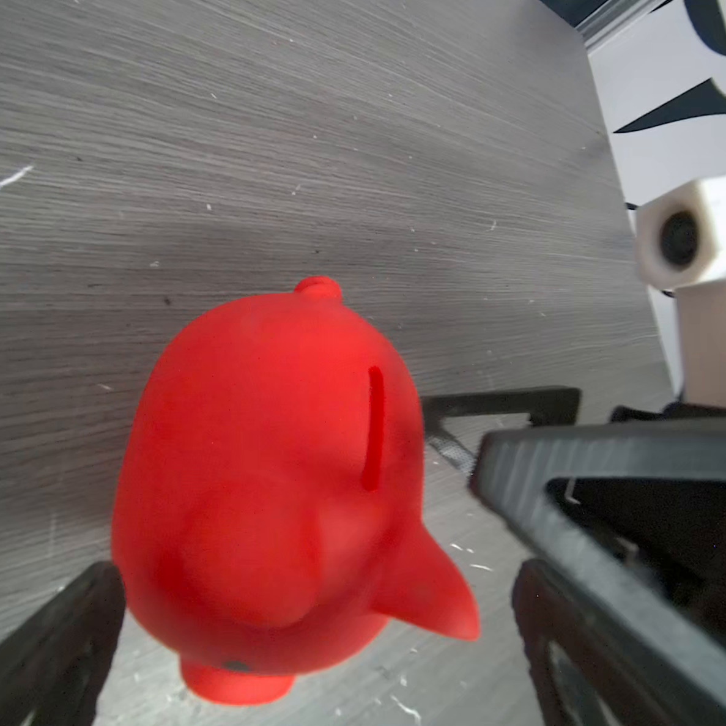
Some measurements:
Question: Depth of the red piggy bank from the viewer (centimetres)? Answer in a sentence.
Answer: That's 9.1 centimeters.

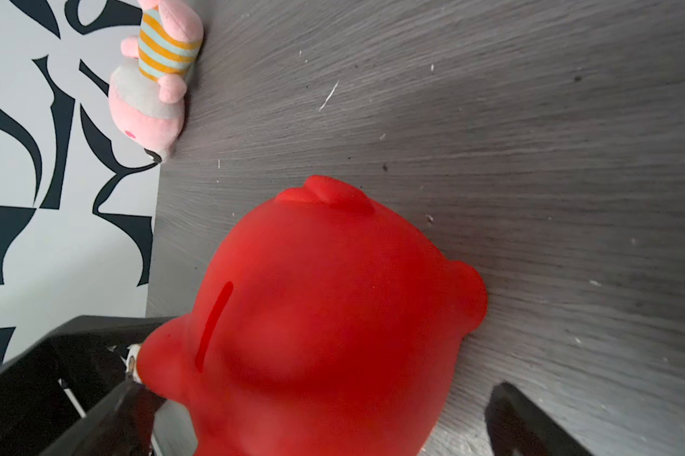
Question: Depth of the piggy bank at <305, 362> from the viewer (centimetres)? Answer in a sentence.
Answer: That's 10.2 centimeters.

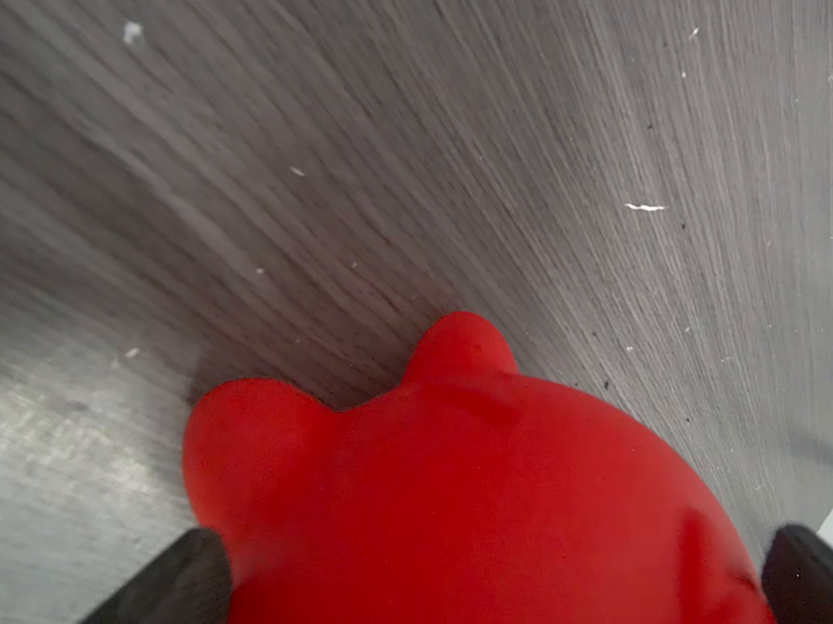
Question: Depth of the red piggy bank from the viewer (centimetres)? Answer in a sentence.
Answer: That's 7.2 centimeters.

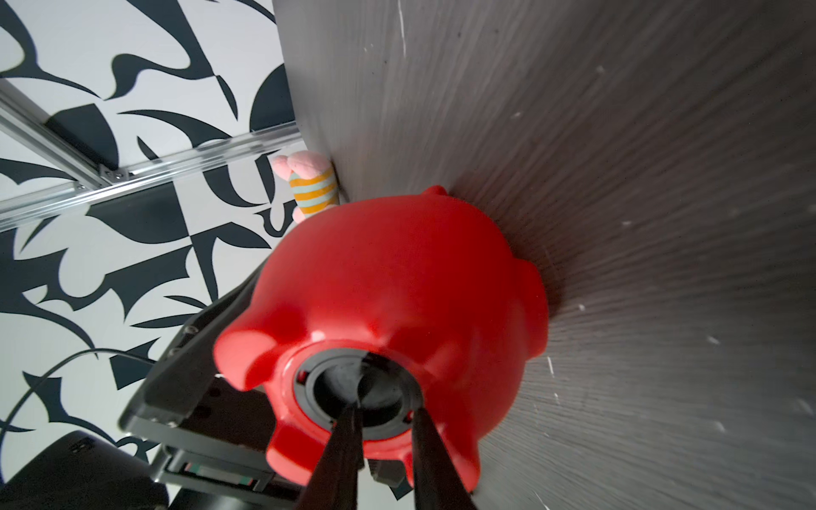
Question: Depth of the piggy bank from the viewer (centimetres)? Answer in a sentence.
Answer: That's 7.9 centimeters.

